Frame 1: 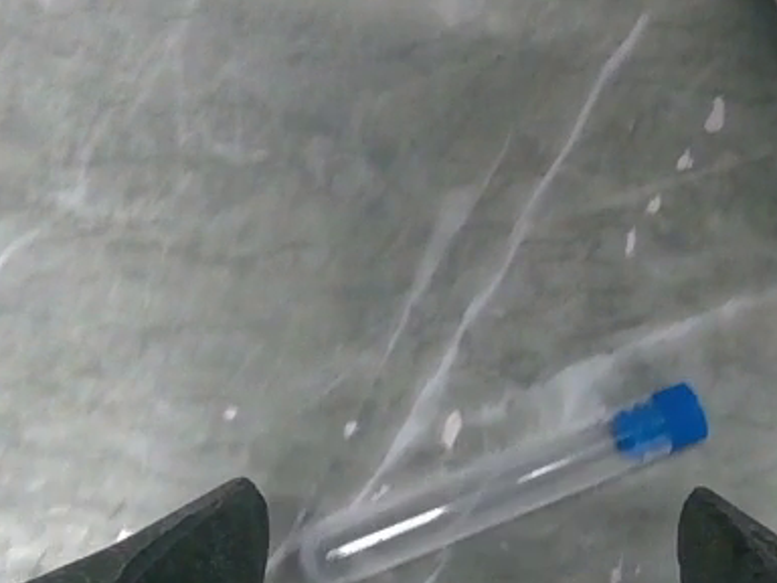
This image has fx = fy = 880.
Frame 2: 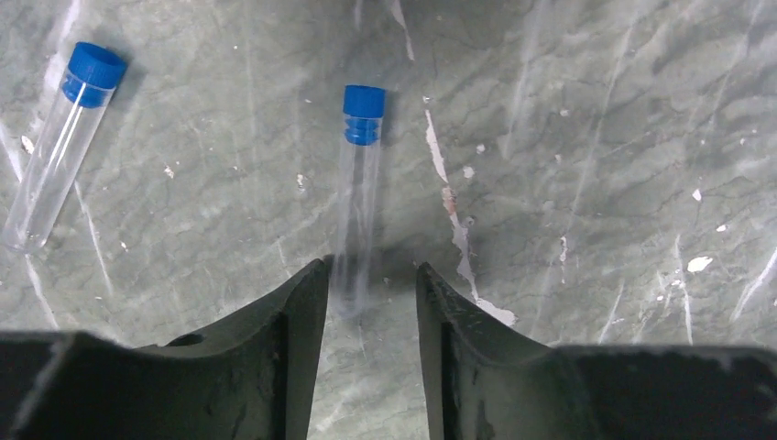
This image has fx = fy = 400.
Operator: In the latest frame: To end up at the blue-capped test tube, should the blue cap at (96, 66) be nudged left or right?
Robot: right
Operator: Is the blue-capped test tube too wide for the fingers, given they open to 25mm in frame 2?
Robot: nope
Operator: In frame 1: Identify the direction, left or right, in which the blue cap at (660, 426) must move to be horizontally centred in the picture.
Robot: left
